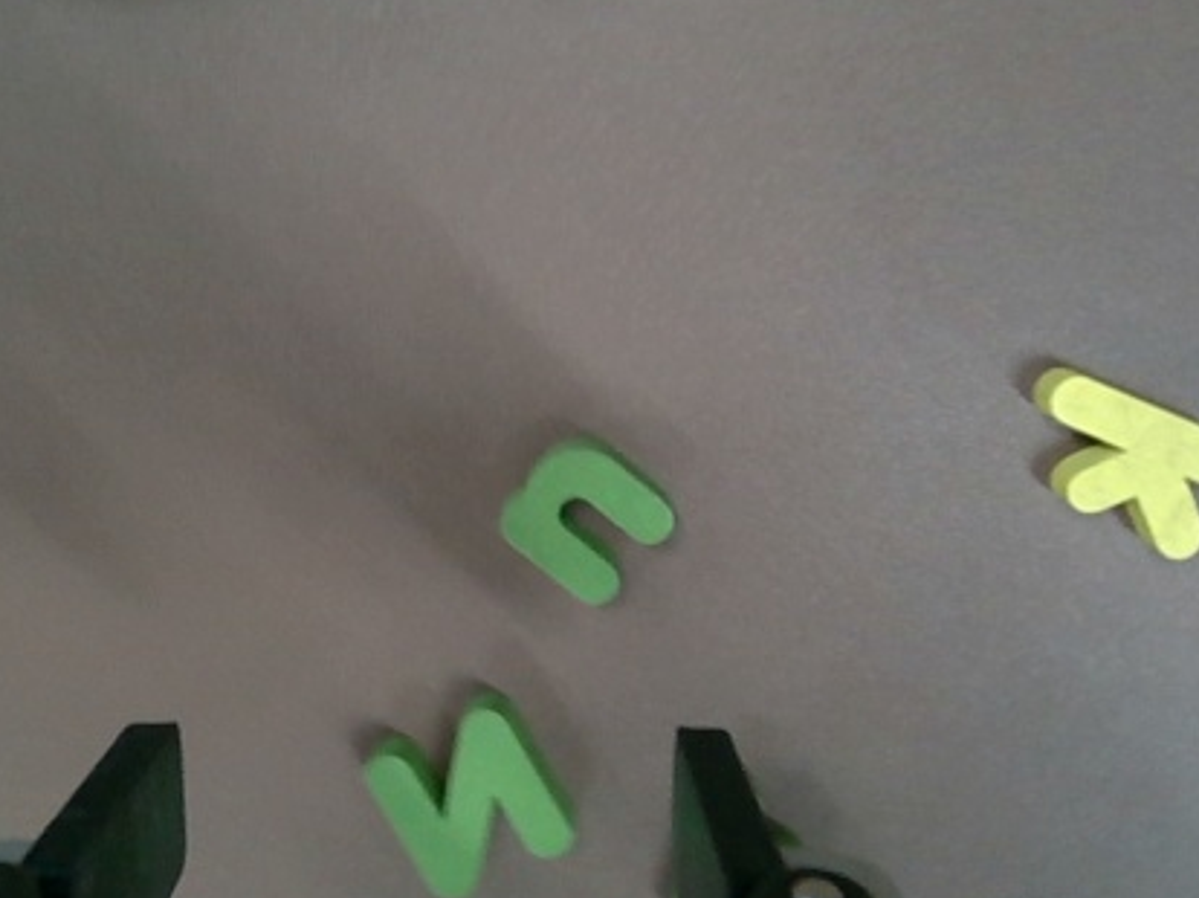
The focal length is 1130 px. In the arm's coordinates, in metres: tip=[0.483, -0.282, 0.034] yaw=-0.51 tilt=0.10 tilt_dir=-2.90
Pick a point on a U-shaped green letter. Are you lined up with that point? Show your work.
U-shaped green letter: at (563, 473)
Going straight down, the gripper lands at: (458, 684)
Gap right in the picture ≈ 0.020 m
Gap up in the picture ≈ 0.042 m
Picture right, in the arm's axes = (cos(yaw), sin(yaw)) = (cos(-0.51), sin(-0.51)) = (0.873, -0.488)
Picture up, in the arm's axes = (-sin(yaw), cos(yaw)) = (0.488, 0.873)
Move = gap right * picture right + gap up * picture up = 0.020 * (0.873, -0.488) + 0.042 * (0.488, 0.873) = (0.038, 0.027) m
Target = tip + move = (0.483, -0.282) + (0.038, 0.027) = (0.521, -0.255) m
Length of the move = sqrt(0.038^2 + 0.027^2) = 0.047 m
Lined up (within 0.02 m)? 0.047 >= 0.02, so no
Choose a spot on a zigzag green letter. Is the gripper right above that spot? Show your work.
Zigzag green letter: at (467, 786)
Going straight down, the gripper lands at: (458, 684)
Gap right in the picture ≈ 0.002 m
Gap up in the picture ≈ -0.018 m
Picture right, in the arm's axes = (cos(yaw), sin(yaw)) = (cos(-0.51), sin(-0.51)) = (0.873, -0.488)
Picture up, in the arm's axes = (-sin(yaw), cos(yaw)) = (0.488, 0.873)
Move = gap right * picture right + gap up * picture up = 0.002 * (0.873, -0.488) + (-0.018) * (0.488, 0.873) = (-0.007, -0.017) m
Target = tip + move = (0.483, -0.282) + (-0.007, -0.017) = (0.476, -0.299) m
Length of the move = sqrt((-0.007)^2 + (-0.017)^2) = 0.018 m
Lined up (within 0.02 m)? 0.018 < 0.02, so yes
